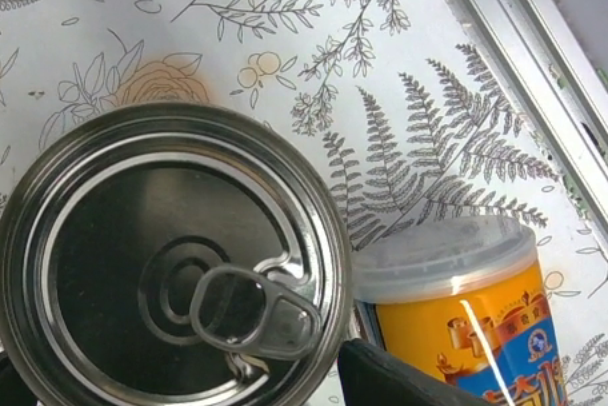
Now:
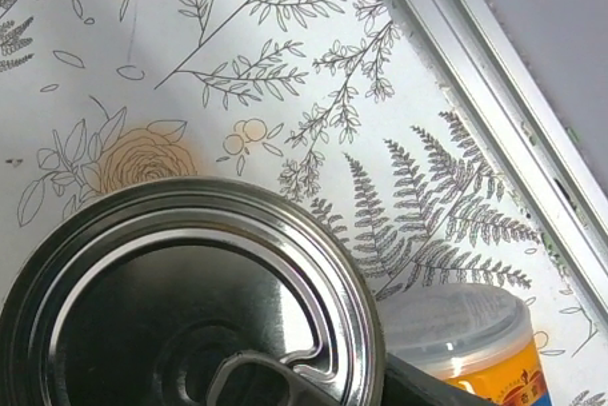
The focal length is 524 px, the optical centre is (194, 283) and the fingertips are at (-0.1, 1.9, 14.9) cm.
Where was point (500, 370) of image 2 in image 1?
[500, 290]
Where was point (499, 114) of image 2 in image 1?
[522, 51]
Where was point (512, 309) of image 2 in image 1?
[517, 233]
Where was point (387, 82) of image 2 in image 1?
[403, 13]
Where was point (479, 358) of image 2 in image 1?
[479, 277]
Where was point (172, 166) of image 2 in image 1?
[187, 98]
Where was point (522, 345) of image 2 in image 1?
[524, 265]
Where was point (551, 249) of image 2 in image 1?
[573, 192]
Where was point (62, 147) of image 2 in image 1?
[81, 80]
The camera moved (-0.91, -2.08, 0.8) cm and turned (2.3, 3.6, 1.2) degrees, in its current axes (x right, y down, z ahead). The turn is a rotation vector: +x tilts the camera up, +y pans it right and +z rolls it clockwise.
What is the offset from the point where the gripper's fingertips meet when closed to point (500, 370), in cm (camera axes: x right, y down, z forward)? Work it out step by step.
Same point in image 1: (500, 290)
Lens distortion: small
Corrected for the turn = (500, 290) rotated by (-2.3, -3.6, -1.2) degrees = (458, 305)
Disparity in y = 305 − 370 = -65 px
Pixels from centre = 305 − 283 = 22 px
Depth = (focal length × move down − pixels from centre × move ahead) / disparity = (524 × (-2.08) − 22 × 0.8) / (-65) = (-1089.92 − 17.6) / (-65) = -1107.52 / (-65) = 17.0 cm
Right of the camera = (x − centre x) × depth / focal length = (500 − 194) × 17.0 / 524 = 9.9 cm
Down from the camera = (y − centre y) × depth / focal length = (370 − 283) × 17.0 / 524 = 2.8 cm
From the fingertips = (right, down, depth) − fingertips = (9.9, 2.8, 17.0) − (-0.1, 1.9, 14.9) = (10.0, 0.9, 2.1) cm
Would the fingertips close on that exact spot? no
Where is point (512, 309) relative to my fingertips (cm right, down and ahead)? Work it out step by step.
Same point in image 1: (517, 233)
Lens distortion: small
Corrected for the turn = (517, 233) rotated by (-2.3, -3.6, -1.2) degrees = (471, 249)
Disparity in y = 249 − 309 = -60 px
Pixels from centre = 249 − 283 = -34 px
Depth = (focal length × move down − pixels from centre × move ahead) / disparity = (524 × (-2.08) − (-34) × 0.8) / (-60) = (-1089.92 − (-27.2)) / (-60) = -1062.72 / (-60) = 17.7 cm
Right of the camera ≈ 10.9 cm
Down from the camera ≈ 0.9 cm
From the fingertips = (right, down, depth) − fingertips = (10.9, 0.9, 17.7) − (-0.1, 1.9, 14.9) = (11.0, -1.0, 2.8) cm
Would the fingertips close on that exact spot? no
